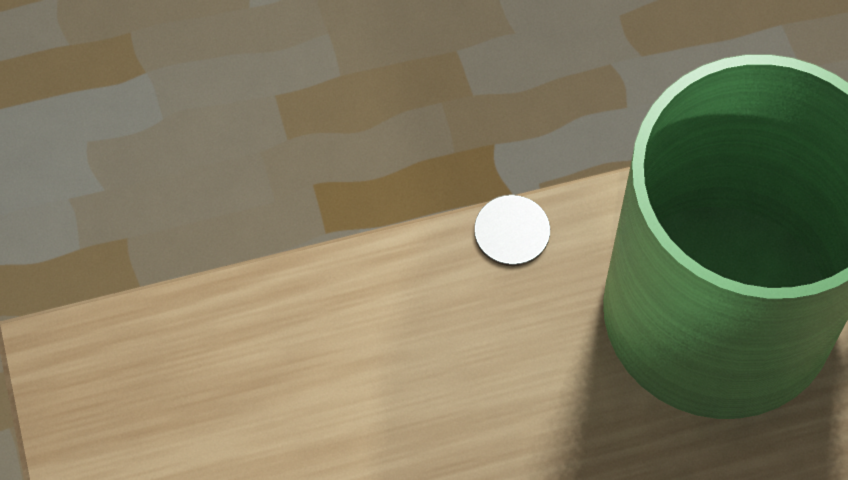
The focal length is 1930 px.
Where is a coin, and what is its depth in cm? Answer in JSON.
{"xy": [512, 230], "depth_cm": 62.0}
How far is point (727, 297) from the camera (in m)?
0.51
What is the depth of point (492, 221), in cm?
62.1
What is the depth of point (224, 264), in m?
1.58
